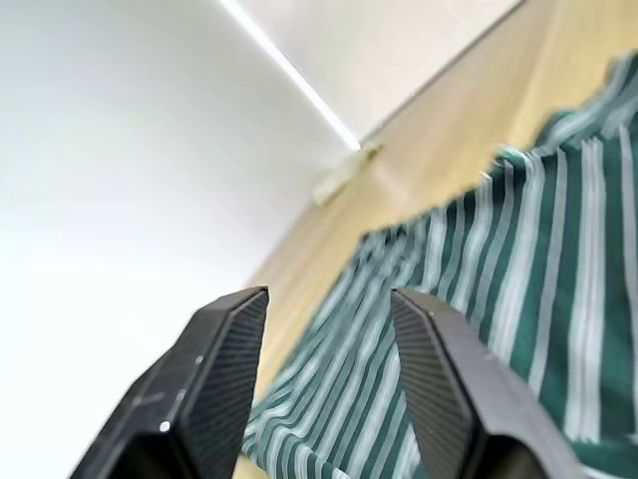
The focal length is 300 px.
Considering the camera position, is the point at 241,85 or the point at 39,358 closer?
the point at 39,358

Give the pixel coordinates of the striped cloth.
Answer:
(519, 259)

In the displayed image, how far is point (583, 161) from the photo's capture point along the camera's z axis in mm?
212

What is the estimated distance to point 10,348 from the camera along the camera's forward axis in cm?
47.6

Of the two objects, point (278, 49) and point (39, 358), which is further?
point (278, 49)

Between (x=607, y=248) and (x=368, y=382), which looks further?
(x=368, y=382)

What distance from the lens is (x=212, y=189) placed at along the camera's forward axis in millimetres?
732

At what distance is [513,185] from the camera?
0.243m

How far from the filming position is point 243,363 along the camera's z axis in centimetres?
7.8

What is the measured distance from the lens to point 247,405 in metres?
0.080

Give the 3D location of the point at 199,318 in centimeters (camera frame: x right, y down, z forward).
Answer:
(-3.0, 1.5, 7.4)

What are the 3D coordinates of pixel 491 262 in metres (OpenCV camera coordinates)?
(0.118, 0.003, 0.212)

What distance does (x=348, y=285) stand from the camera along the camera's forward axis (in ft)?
1.247

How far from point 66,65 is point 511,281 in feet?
2.844

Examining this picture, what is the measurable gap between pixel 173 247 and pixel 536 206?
0.651 meters

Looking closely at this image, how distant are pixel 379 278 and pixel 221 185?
0.558 meters

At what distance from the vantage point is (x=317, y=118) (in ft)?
3.055

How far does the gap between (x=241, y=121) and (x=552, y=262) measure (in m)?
0.806
